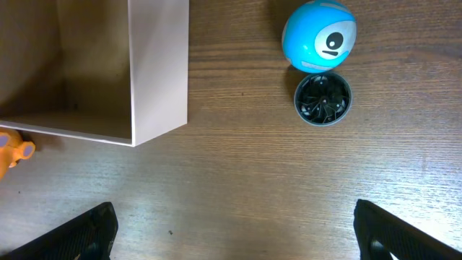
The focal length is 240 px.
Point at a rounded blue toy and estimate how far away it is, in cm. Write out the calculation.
Position in the image: (320, 29)
Opposite edges: (282, 36), (355, 36)
Size in the image = 355 - 282 = 73 px
True size ≈ 5.7 cm
Distance from the camera = focal length · true size / size in the image = 240 · 5.7 / 73 = 18.7 cm
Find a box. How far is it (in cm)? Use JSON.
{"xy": [94, 58], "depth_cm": 30.4}
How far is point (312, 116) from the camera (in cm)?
23.1
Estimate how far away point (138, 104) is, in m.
0.194
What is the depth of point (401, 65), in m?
0.221
